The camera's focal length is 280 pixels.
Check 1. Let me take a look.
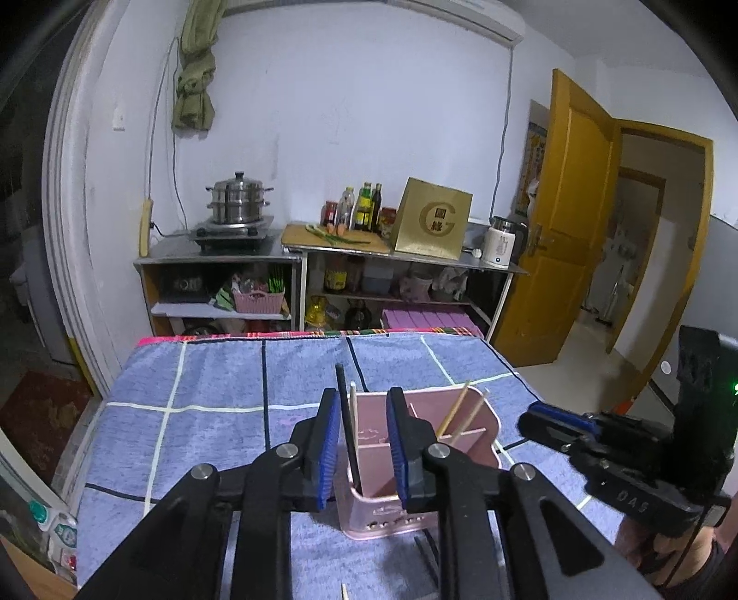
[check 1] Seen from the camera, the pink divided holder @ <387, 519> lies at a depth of 22.8 cm.
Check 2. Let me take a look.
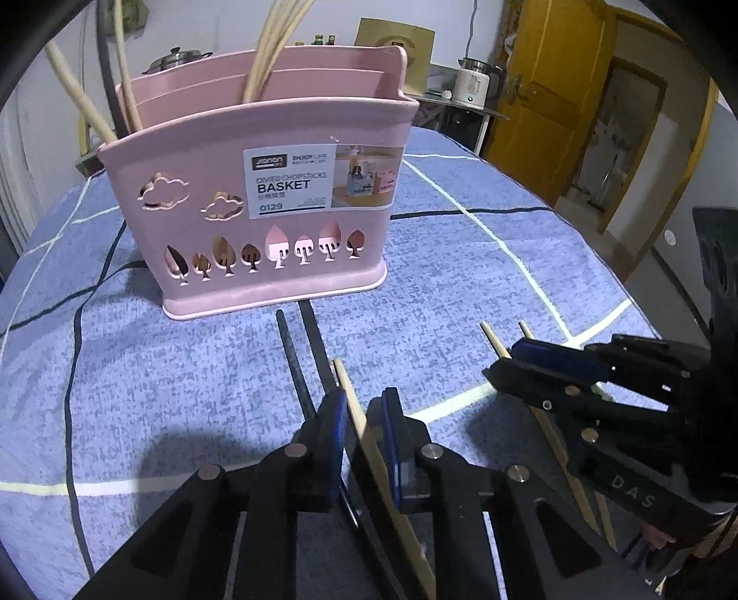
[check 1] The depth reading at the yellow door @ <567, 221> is 126.9 cm.
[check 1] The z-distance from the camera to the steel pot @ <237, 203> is 102.6 cm.
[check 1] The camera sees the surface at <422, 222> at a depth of 109.6 cm.
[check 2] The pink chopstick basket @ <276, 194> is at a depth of 11.0 cm.
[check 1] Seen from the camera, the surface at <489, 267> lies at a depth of 122.6 cm.
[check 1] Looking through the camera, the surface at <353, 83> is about 107.8 cm away.
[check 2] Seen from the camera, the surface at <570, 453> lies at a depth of 7.6 cm.
